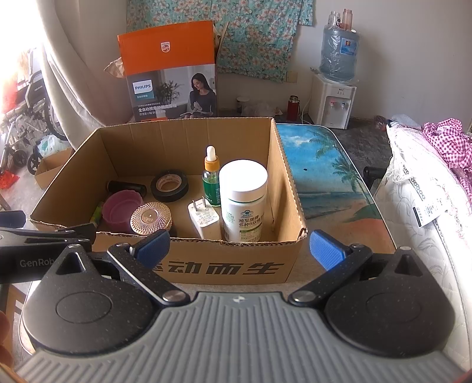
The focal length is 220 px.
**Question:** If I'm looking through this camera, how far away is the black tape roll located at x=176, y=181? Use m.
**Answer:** 0.394 meters

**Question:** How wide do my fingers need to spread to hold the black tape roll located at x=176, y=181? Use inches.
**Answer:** 2.7 inches

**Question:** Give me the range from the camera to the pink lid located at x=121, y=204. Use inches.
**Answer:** 13.3 inches

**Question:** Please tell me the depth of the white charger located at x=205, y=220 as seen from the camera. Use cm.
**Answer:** 27.6 centimeters

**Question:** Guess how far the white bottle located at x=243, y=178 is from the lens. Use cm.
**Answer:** 24.1 centimeters

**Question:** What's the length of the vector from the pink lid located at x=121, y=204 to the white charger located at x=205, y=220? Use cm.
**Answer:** 16.9 centimeters

